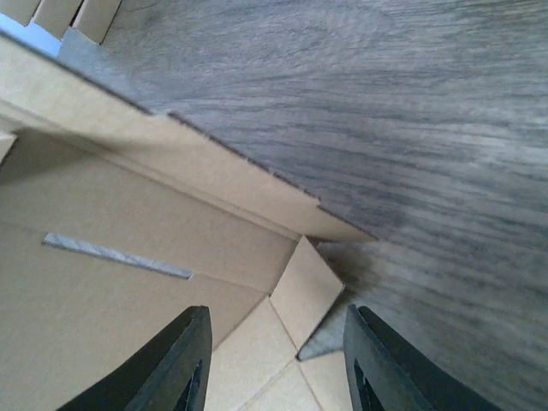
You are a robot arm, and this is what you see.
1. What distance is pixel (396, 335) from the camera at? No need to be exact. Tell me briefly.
3 inches, roughly.
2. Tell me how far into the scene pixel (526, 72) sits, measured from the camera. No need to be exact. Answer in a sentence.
It's roughly 4 inches from the lens.
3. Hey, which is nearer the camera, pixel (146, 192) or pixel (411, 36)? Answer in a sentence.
Pixel (146, 192) is nearer.
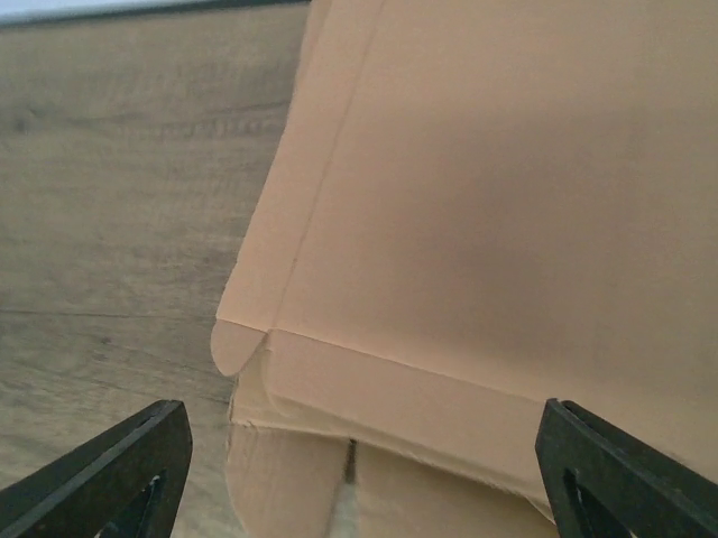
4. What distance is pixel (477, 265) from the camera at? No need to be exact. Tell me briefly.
7 inches, roughly.
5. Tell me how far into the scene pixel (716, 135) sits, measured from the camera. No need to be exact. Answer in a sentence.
It's roughly 7 inches from the lens.
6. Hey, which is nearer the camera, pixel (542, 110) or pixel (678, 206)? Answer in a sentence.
Pixel (678, 206) is nearer.
